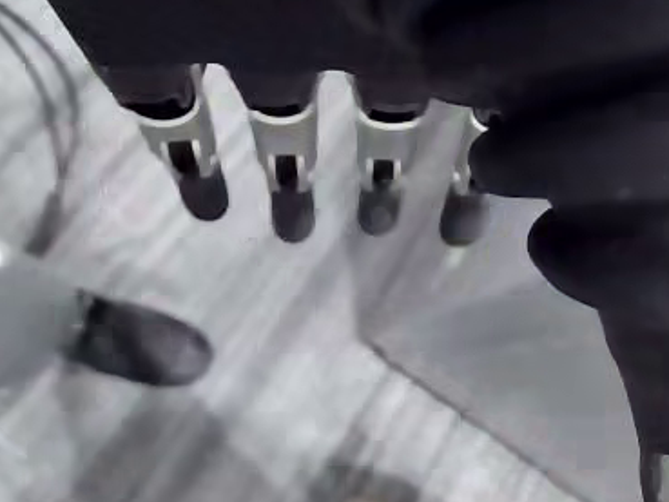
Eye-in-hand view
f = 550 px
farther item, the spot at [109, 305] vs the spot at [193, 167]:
The spot at [109, 305].
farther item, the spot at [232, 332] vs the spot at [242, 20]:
The spot at [232, 332].
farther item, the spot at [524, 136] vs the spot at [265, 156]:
The spot at [265, 156].
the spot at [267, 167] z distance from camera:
17 centimeters.
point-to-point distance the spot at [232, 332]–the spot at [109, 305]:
12 centimeters.
